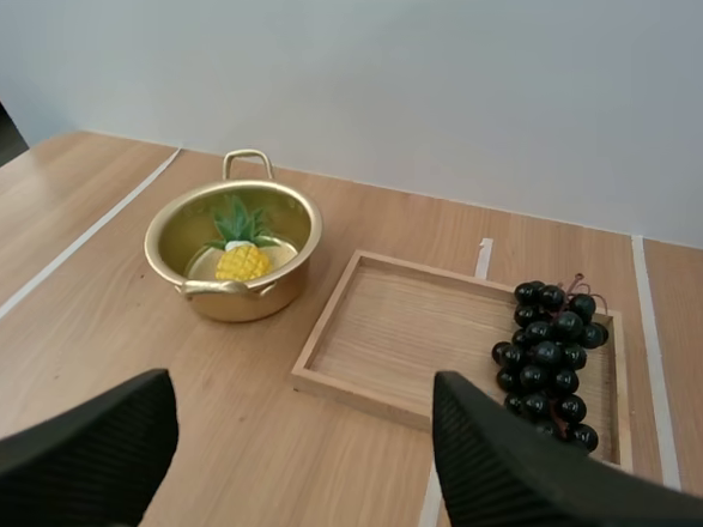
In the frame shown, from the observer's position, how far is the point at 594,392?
381mm

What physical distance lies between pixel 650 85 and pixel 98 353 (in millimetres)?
566

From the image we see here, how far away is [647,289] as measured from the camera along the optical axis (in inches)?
18.62

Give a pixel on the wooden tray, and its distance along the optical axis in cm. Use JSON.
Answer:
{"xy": [414, 333], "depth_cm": 42.8}

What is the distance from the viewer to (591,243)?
524mm

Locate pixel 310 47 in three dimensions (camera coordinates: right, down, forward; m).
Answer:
(-0.045, -0.238, 0.512)

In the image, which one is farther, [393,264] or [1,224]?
[1,224]

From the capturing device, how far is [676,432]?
0.364 m

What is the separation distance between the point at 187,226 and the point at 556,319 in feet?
1.197

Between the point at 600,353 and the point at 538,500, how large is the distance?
1.315ft

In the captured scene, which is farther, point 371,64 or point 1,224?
point 1,224

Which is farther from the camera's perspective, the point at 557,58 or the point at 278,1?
the point at 278,1

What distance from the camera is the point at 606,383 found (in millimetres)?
386

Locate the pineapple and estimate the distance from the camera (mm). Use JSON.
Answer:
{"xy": [243, 261], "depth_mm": 433}

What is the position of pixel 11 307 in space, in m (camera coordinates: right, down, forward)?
(-0.345, 0.044, 0.472)

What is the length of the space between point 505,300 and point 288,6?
378 mm

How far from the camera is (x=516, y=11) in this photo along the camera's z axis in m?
0.421

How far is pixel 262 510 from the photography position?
1.081 feet

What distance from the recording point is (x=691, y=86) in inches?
16.26
